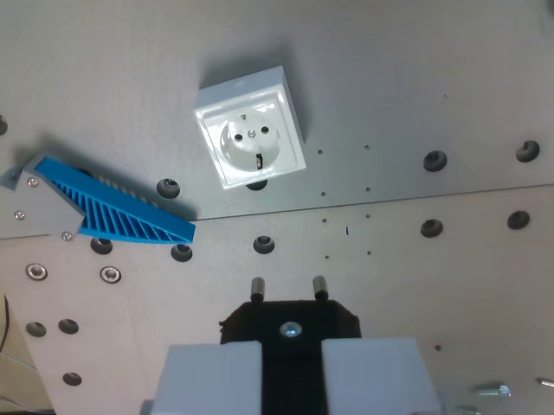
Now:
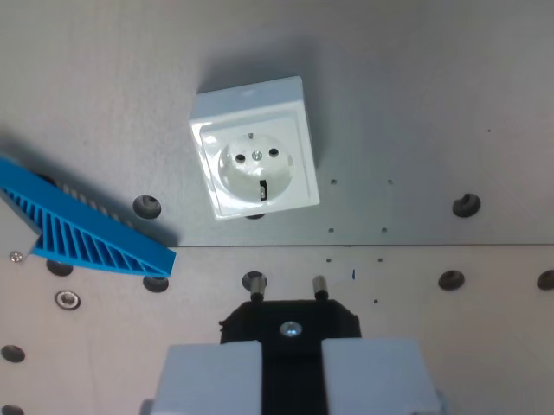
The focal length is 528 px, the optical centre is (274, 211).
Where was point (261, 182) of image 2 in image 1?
[257, 155]
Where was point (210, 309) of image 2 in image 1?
[229, 272]
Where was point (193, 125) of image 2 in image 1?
[197, 113]
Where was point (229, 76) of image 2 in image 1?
[224, 72]
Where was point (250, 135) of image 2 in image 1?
[243, 116]
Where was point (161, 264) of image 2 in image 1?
[184, 233]
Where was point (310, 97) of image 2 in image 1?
[292, 83]
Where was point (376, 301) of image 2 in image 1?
[369, 252]
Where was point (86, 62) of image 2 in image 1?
[108, 73]
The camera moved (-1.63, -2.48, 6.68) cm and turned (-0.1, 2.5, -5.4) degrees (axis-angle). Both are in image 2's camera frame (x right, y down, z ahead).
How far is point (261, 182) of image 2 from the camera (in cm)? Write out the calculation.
Same point in image 1: (257, 155)
Lens distortion: small
Without the rotation = (257, 155) rotated by (0.1, -2.5, 5.4) degrees = (239, 152)
Disparity in y = 152 - 182 = -30 px
Pixels from centre = 152 - 211 = -59 px
Depth = (focal length * move down - pixels from centre * move ahead) / disparity = (528 * (-2.48) - (-59) * 6.68) / (-30) = (-1309.44 - (-394.12)) / (-30) = -915.32 / (-30) = 30.5 cm
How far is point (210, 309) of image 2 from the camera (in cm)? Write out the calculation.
Same point in image 1: (229, 272)
Lens distortion: small
Without the rotation = (229, 272) rotated by (0.1, -2.5, 5.4) degrees = (200, 266)
Disparity in y = 266 - 309 = -43 px
Pixels from centre = 266 - 211 = 55 px
Depth = (focal length * move down - pixels from centre * move ahead) / disparity = (528 * (-2.48) - 55 * 6.68) / (-43) = (-1309.44 - 367.4) / (-43) = -1676.84 / (-43) = 39.0 cm
